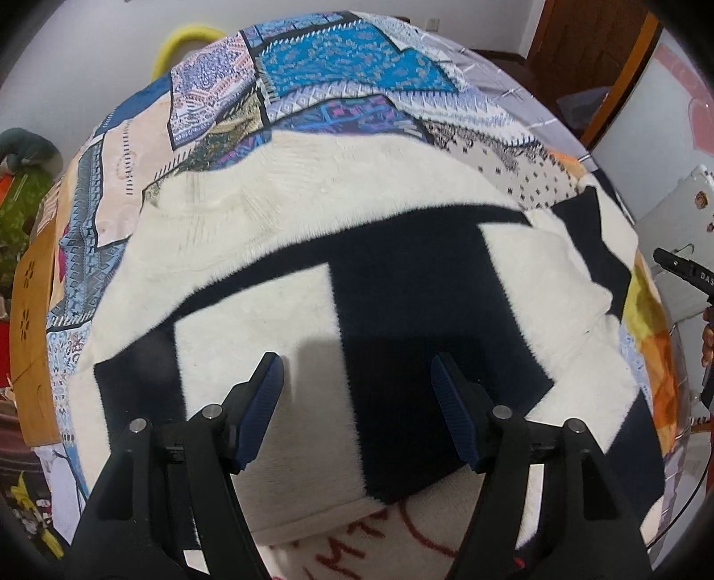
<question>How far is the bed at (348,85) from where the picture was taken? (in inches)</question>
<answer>9.4 in</answer>
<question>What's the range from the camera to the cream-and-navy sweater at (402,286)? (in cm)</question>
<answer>14.3 cm</answer>
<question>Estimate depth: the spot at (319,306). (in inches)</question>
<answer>5.2 in</answer>
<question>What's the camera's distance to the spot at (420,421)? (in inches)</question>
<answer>4.4 in</answer>
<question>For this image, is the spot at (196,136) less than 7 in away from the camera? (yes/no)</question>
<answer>No</answer>
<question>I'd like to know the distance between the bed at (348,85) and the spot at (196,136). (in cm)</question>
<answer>25.1 cm</answer>
